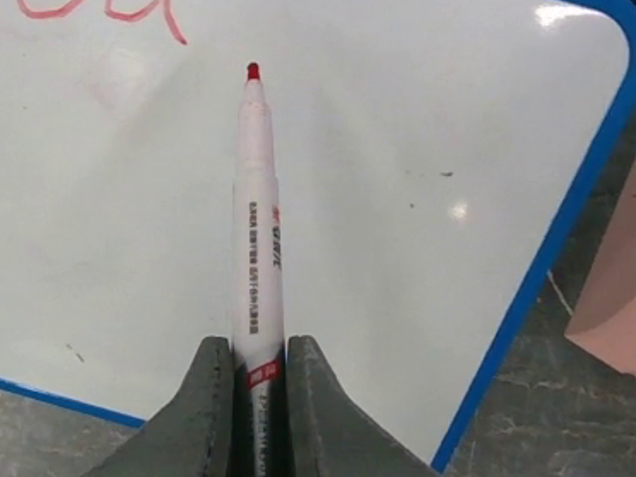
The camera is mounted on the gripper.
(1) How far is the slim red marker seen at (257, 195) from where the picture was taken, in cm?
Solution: Maybe 15.7 centimetres.
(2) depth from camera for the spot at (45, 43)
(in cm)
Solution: About 22.9 centimetres from the camera.
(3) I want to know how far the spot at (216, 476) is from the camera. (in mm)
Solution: It's roughly 79 millimetres from the lens.
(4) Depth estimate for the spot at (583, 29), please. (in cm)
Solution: Maybe 20.9 centimetres.
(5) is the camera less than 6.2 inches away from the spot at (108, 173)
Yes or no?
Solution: no
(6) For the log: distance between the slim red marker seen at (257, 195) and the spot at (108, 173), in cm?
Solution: About 11.1 centimetres apart.
